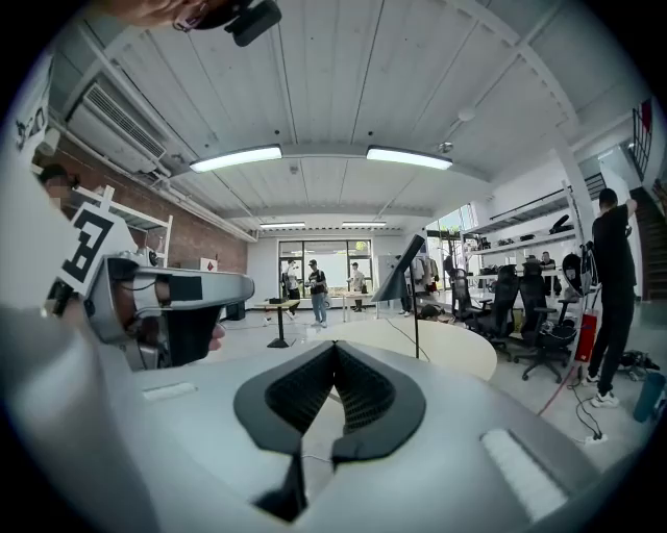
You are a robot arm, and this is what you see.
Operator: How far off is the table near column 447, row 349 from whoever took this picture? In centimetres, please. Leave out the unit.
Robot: 56
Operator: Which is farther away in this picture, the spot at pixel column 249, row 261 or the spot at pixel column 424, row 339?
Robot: spot at pixel column 249, row 261
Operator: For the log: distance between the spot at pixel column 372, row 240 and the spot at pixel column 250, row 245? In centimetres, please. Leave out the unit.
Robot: 348
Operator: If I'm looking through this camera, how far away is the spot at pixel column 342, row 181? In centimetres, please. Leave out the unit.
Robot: 232
